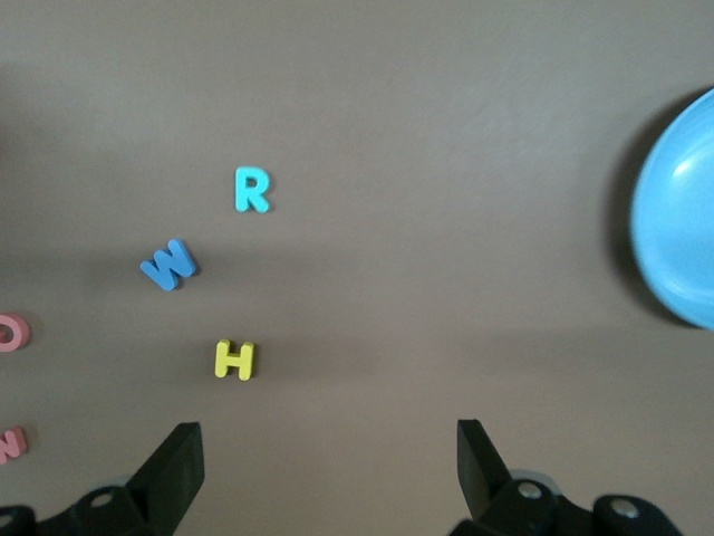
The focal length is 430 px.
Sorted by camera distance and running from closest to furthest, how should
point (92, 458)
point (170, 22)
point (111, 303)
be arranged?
point (170, 22)
point (111, 303)
point (92, 458)

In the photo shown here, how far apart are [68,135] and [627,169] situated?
443 millimetres

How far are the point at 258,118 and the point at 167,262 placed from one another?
13.6 cm

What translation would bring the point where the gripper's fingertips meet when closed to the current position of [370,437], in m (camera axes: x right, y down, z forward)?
(0.021, 0.089, 0.218)

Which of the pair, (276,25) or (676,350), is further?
(676,350)

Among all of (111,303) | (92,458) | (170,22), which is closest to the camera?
(170,22)

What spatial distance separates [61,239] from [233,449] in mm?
230

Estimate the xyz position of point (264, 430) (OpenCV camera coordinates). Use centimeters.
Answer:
(-8.4, 14.2, 38.1)

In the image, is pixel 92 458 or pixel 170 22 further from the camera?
pixel 92 458

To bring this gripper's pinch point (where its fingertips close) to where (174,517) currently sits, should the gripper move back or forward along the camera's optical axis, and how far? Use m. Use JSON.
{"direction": "back", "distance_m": 0.040}

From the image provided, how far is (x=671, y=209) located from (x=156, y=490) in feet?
1.290

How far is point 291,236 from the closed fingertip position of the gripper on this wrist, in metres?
0.211

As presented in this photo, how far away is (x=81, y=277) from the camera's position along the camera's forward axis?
1.169ft

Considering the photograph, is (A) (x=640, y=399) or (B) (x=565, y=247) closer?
(B) (x=565, y=247)

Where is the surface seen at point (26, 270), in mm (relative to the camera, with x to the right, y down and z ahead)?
(-277, 1, 355)

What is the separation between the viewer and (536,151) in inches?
13.32

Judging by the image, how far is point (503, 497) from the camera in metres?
0.102

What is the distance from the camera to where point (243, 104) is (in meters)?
0.333

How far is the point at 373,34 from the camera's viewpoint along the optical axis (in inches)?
12.77

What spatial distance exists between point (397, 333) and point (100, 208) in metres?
0.263

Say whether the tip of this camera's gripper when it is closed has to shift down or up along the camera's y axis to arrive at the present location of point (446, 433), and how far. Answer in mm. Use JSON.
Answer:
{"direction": "down", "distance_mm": 85}

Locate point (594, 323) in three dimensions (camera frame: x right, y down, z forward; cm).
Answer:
(19.8, 4.5, 36.3)

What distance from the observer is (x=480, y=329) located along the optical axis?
36.4 centimetres

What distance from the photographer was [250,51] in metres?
0.326

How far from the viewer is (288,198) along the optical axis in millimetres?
345

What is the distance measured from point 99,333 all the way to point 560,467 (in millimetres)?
423

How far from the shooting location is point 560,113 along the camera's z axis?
33.3cm
